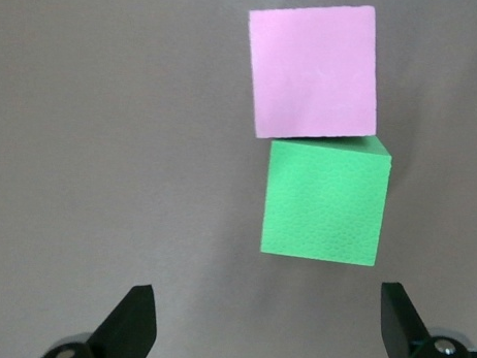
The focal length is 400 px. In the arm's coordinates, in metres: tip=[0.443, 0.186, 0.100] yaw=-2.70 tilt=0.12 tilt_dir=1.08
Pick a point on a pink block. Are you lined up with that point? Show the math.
Pink block: pixel (313, 70)
Where the gripper would land: (280, 249)
Gap right in the picture: about 0.017 m
Gap up in the picture: about 0.089 m
Picture right, in the arm's axes = (cos(yaw), sin(yaw)) = (cos(-2.70), sin(-2.70)) = (-0.904, -0.427)
Picture up, in the arm's axes = (-sin(yaw), cos(yaw)) = (0.427, -0.904)
Move = gap right * picture right + gap up * picture up = 0.017 * (-0.904, -0.427) + 0.089 * (0.427, -0.904) = (0.023, -0.088) m
New position = tip + move = (0.443, 0.186) + (0.023, -0.088) = (0.466, 0.098) m
Length of the move = sqrt(0.023^2 + (-0.088)^2) = 0.091 m
Lined up (within 0.02 m)? 0.091 >= 0.02, so no
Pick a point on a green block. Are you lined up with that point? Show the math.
Green block: pixel (325, 201)
Where the gripper would land: (280, 249)
Gap right in the picture: about 0.023 m
Gap up in the picture: about 0.026 m
Picture right, in the arm's axes = (cos(yaw), sin(yaw)) = (cos(-2.70), sin(-2.70)) = (-0.904, -0.427)
Picture up, in the arm's axes = (-sin(yaw), cos(yaw)) = (0.427, -0.904)
Move = gap right * picture right + gap up * picture up = 0.023 * (-0.904, -0.427) + 0.026 * (0.427, -0.904) = (-0.010, -0.033) m
New position = tip + move = (0.443, 0.186) + (-0.010, -0.033) = (0.433, 0.153) m
Length of the move = sqrt((-0.010)^2 + (-0.033)^2) = 0.034 m
Lined up (within 0.02 m)? 0.034 >= 0.02, so no
